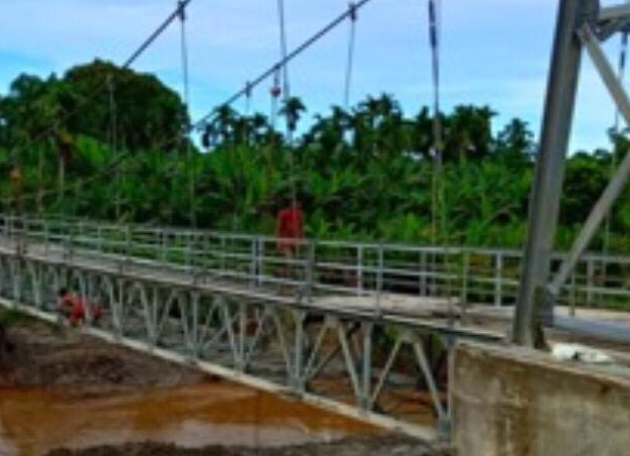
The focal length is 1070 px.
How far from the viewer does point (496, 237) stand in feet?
95.0

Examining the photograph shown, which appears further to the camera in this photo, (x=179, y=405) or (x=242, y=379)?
(x=179, y=405)

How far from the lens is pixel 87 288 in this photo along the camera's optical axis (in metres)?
16.9

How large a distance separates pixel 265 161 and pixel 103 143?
1130 cm

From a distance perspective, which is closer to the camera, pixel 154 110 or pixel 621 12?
pixel 621 12

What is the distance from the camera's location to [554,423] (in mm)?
8400

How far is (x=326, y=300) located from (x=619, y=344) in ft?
13.0

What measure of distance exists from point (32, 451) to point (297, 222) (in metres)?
9.17

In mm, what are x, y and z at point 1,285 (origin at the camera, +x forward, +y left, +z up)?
(20545, 6128, -1127)

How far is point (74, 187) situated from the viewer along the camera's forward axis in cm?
3294

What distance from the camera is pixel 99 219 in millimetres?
32147

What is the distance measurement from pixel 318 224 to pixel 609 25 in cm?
2200

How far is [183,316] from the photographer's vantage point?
567 inches

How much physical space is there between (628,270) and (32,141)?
20.9 metres

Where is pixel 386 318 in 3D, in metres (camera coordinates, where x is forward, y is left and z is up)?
(11.06, -0.72, -0.92)

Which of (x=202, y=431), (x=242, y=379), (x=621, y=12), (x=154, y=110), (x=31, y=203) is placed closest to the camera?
(x=621, y=12)

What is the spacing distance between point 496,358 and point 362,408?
2708mm

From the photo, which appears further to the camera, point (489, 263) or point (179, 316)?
point (489, 263)

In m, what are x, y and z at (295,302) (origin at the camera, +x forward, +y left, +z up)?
(12.18, 0.23, -0.85)

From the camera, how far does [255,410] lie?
25.5 m

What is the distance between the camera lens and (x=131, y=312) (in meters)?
17.2

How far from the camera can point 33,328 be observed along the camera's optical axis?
31.9m

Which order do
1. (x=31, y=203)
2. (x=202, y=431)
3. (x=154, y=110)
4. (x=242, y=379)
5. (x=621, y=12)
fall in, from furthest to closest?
(x=154, y=110) → (x=31, y=203) → (x=202, y=431) → (x=242, y=379) → (x=621, y=12)
